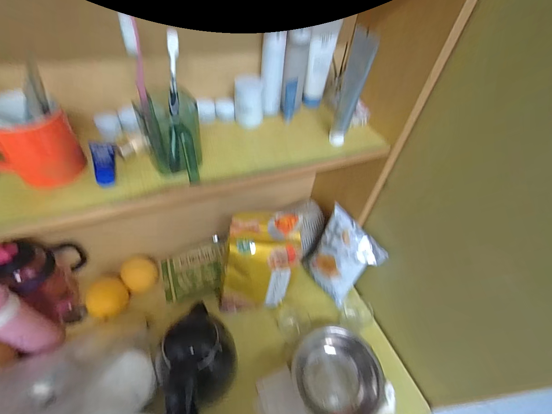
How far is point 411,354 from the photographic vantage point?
0.651m

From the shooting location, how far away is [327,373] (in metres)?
0.652

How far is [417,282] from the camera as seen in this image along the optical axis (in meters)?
0.593

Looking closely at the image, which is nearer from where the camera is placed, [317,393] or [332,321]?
[317,393]

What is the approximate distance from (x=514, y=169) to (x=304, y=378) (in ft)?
1.871

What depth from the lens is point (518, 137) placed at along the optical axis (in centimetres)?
37.3

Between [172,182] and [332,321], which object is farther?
[332,321]

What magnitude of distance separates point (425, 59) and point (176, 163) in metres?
0.404

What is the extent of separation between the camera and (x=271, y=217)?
0.628 metres

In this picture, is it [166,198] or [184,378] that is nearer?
[166,198]

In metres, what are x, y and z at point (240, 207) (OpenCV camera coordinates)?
(-0.109, 0.001, 0.849)

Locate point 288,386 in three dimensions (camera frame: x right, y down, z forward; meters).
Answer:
(0.028, 0.411, 0.638)

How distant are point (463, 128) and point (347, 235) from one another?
30.4 cm

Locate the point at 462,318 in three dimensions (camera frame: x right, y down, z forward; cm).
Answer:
(33.7, 20.2, 50.6)

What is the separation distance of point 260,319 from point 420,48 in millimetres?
635

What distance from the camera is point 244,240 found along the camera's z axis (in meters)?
0.619

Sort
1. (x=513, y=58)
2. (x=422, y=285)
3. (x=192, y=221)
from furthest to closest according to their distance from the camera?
1. (x=192, y=221)
2. (x=422, y=285)
3. (x=513, y=58)

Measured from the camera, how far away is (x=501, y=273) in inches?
16.14

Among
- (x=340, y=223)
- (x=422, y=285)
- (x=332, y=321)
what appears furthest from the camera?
(x=332, y=321)

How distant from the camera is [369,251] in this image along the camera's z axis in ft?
2.074

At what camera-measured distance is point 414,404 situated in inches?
25.18

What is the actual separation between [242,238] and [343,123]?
12.51 inches

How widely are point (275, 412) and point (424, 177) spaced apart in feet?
1.937
